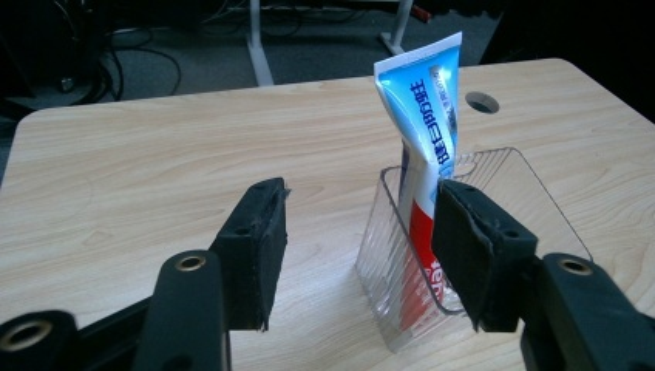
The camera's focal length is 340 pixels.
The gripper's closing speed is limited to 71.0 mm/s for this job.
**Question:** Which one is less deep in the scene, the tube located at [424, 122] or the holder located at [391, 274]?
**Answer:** The tube.

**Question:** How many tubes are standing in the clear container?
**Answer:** There is one tube standing in the clear container.

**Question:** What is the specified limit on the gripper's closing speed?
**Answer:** 71.0 mm/s

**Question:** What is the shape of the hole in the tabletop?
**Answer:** The hole in the tabletop is round.

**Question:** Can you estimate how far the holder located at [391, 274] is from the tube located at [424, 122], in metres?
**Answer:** 0.103 meters.

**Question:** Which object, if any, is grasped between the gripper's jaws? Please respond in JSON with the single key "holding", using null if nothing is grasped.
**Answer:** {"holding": null}

